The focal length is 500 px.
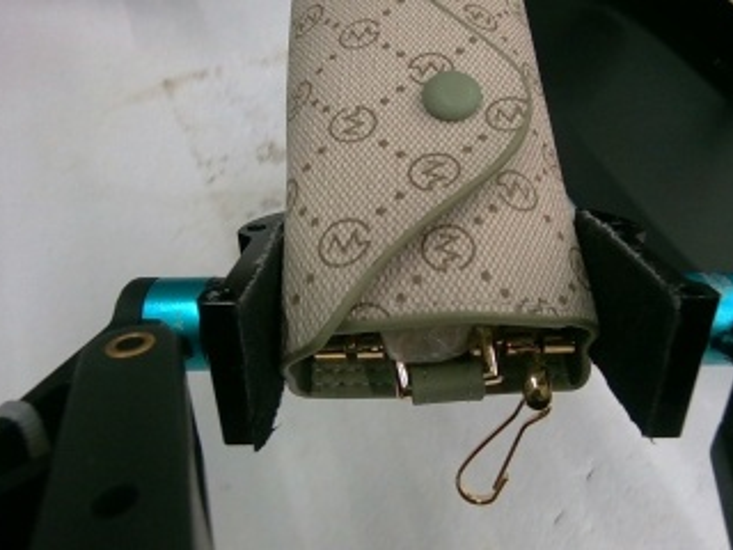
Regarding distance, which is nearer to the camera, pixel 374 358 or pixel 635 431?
pixel 374 358

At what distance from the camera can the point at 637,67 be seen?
0.923ft

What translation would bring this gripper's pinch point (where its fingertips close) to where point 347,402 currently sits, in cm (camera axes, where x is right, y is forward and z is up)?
(-2.2, 6.4, -3.8)

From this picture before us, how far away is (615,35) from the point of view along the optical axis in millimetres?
297

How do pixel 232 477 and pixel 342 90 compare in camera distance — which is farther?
pixel 232 477

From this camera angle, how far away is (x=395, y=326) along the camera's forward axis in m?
0.084

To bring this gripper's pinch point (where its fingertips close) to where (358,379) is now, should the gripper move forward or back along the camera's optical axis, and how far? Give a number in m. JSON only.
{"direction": "back", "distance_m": 0.018}

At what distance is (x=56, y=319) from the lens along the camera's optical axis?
0.618 ft

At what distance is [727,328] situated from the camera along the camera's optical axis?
0.252ft

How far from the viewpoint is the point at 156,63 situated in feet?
0.878

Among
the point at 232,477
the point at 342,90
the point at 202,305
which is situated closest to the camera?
the point at 202,305

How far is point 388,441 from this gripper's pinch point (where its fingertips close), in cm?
7.6

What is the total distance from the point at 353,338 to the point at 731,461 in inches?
2.47

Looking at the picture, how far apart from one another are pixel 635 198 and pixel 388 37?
178 millimetres

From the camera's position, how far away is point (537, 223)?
9.0 cm

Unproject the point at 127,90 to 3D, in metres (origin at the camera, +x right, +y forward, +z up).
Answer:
(-0.119, 0.255, 0.092)

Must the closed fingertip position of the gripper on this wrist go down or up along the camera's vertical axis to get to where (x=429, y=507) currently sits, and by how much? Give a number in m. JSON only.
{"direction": "down", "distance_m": 0.068}

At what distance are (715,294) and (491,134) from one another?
0.149 feet

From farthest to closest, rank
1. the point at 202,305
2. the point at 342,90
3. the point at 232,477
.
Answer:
the point at 232,477
the point at 342,90
the point at 202,305

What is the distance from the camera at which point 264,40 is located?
0.281 m

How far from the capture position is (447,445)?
16.8cm

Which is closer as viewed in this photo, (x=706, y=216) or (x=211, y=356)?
(x=211, y=356)

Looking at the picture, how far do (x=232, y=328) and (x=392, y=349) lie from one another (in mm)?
29

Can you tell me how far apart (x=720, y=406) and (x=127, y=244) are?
23.9 cm

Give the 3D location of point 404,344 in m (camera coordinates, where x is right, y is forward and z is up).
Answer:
(0.007, 0.089, -0.012)

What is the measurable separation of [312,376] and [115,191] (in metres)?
0.169

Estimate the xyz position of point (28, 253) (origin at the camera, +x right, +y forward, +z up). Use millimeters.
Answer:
(-133, 203, 9)
